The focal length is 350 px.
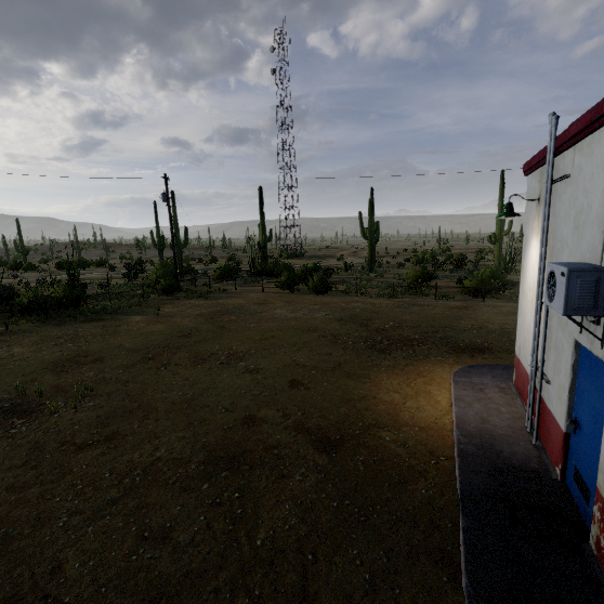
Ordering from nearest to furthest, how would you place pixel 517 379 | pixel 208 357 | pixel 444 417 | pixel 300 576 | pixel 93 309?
pixel 300 576 < pixel 444 417 < pixel 517 379 < pixel 208 357 < pixel 93 309

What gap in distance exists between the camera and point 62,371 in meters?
10.6

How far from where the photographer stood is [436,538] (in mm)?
4255

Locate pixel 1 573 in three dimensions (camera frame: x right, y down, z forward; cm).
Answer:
(-350, 317, 405)

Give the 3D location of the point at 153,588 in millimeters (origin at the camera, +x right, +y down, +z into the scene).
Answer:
(-1622, 3124, 3770)

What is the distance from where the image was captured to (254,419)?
23.9 ft

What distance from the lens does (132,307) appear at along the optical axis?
68.8ft

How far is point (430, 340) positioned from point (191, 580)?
1007 centimetres

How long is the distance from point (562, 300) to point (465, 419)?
3.81 metres

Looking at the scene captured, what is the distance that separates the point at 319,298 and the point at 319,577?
63.9 ft

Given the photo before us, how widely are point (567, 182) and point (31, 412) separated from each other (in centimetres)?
1137

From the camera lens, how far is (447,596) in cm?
354

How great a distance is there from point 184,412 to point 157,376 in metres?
2.67

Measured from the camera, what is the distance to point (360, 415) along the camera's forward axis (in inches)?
284

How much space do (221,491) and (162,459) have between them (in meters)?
1.46

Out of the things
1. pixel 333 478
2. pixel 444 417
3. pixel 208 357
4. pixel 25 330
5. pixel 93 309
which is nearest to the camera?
pixel 333 478

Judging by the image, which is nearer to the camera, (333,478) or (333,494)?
(333,494)

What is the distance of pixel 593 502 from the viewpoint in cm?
412

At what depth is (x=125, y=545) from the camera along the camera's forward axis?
14.1 ft

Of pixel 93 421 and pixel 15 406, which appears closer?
pixel 93 421

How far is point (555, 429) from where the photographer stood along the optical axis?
528 cm

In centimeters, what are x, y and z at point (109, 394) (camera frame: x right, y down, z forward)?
(-487, 235, 879)

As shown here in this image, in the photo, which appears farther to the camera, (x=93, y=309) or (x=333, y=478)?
(x=93, y=309)
